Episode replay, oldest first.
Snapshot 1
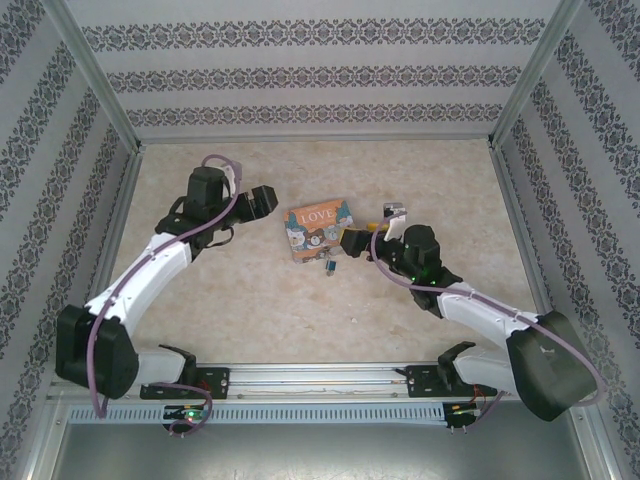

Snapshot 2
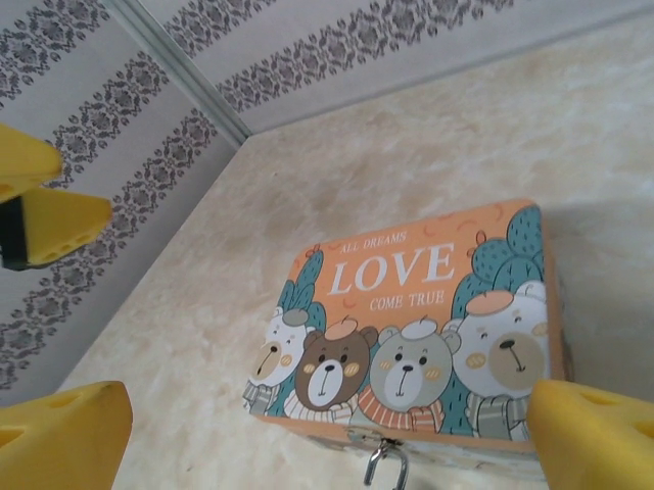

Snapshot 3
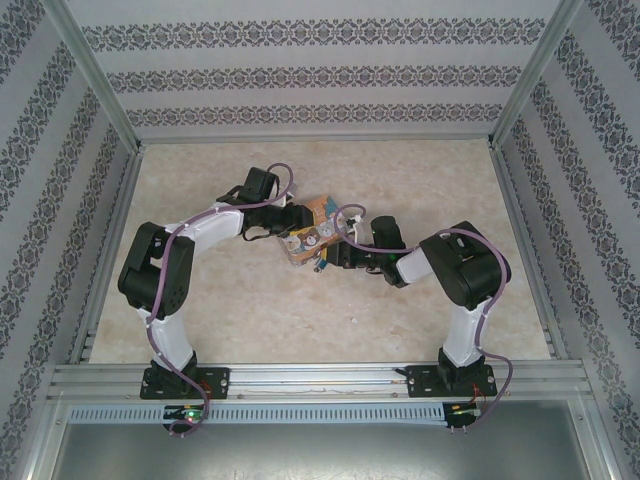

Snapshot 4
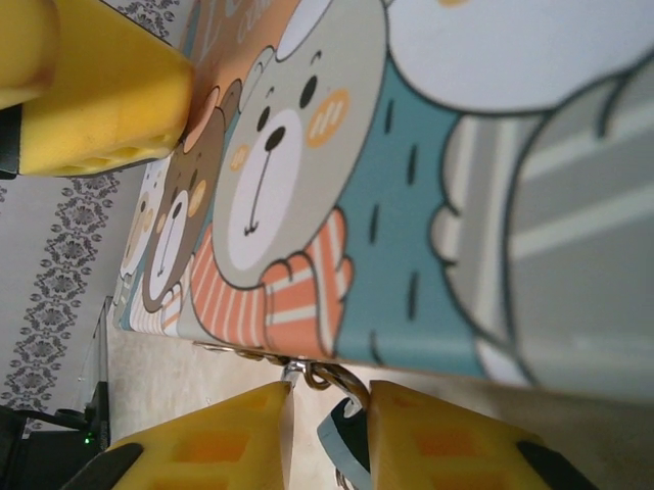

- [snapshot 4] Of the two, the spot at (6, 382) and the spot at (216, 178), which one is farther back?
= spot at (6, 382)
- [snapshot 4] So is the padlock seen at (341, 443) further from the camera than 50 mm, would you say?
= yes
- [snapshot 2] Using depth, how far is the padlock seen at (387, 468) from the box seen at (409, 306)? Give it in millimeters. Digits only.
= 107
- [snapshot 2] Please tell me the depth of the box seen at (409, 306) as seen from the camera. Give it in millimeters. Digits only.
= 219
